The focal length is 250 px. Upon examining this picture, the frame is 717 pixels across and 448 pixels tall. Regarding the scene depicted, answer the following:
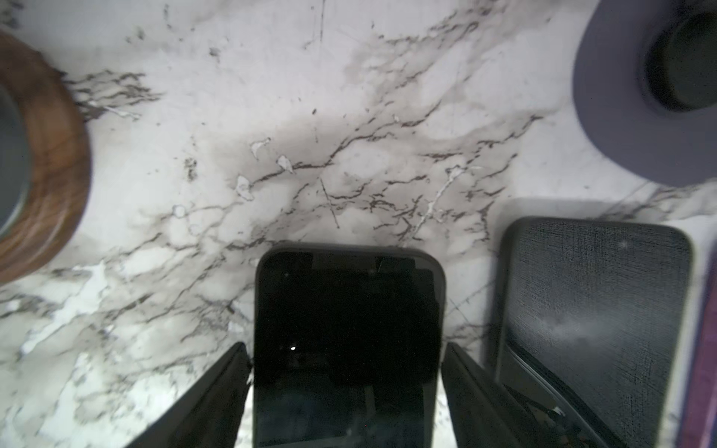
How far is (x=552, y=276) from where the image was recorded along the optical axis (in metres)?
0.100

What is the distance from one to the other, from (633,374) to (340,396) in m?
0.119

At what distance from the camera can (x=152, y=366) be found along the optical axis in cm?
10.4

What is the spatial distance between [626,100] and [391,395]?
14.7 cm

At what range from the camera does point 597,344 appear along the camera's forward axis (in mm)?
101

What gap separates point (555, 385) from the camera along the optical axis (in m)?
0.102

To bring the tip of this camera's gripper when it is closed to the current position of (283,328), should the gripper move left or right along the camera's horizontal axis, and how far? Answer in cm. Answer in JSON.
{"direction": "left", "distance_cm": 2.6}

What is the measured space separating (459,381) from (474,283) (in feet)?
0.122

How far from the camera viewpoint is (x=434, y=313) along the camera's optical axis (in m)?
0.099

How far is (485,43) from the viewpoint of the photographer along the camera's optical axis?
10.0 centimetres

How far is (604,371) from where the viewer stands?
10.2 cm

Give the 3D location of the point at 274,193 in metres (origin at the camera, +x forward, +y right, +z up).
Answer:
(0.101, -0.030, 0.009)

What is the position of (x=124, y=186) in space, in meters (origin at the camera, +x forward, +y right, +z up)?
(0.100, -0.089, 0.012)

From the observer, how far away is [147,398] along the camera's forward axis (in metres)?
0.105

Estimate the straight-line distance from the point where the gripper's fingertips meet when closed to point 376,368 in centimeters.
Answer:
1.1

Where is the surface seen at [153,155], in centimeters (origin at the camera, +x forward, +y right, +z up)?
(9.9, -7.7, 2.3)

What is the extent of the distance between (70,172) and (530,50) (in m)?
0.184

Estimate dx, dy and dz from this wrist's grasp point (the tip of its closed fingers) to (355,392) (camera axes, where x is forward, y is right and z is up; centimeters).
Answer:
(0.4, 0.2, -1.3)

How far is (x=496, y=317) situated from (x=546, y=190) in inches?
2.09

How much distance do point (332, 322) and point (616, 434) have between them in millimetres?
126

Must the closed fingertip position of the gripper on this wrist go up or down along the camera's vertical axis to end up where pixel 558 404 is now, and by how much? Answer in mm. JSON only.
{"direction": "down", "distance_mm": 20}

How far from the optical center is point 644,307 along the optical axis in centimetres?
10.1
